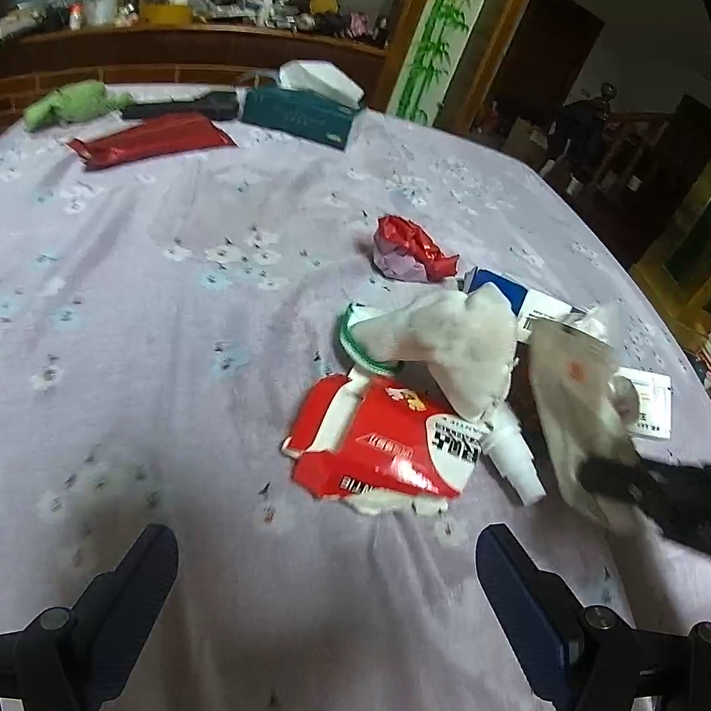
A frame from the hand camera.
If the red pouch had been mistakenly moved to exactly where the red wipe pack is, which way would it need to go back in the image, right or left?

left

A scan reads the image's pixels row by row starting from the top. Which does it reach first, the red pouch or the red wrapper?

the red pouch

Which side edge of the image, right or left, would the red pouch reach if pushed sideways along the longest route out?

right

